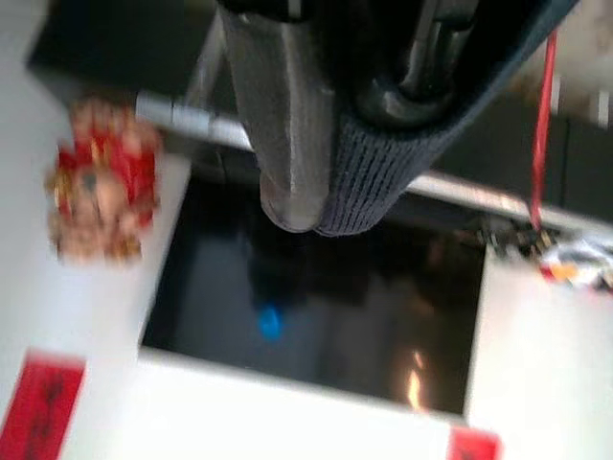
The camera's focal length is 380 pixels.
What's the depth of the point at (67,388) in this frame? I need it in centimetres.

102.1cm

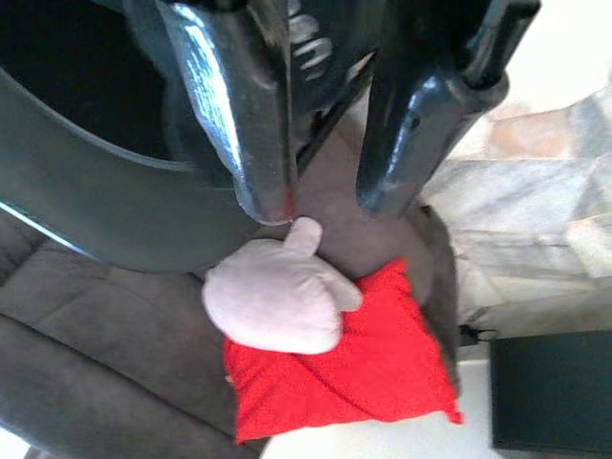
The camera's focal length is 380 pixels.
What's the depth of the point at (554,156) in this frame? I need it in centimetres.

86.1cm

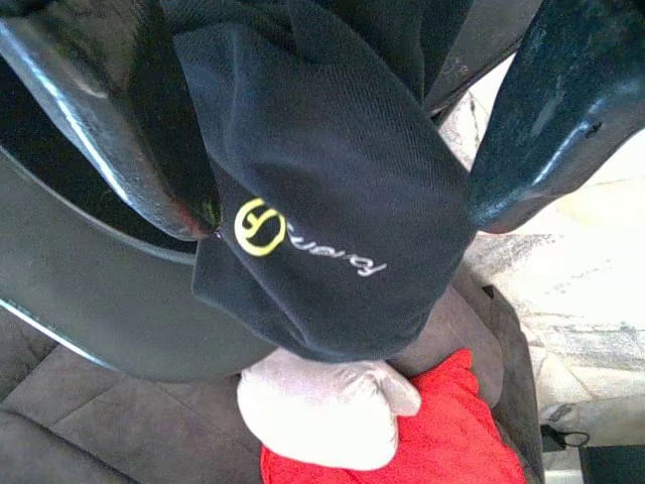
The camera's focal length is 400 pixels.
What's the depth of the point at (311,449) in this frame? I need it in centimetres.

58.9cm

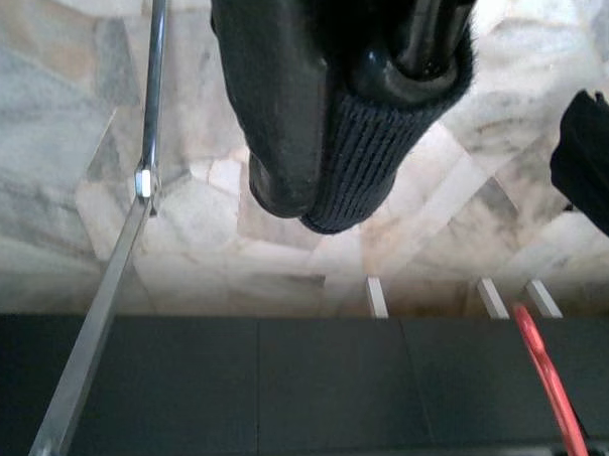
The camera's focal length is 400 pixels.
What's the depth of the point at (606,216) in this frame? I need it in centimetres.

67.2cm

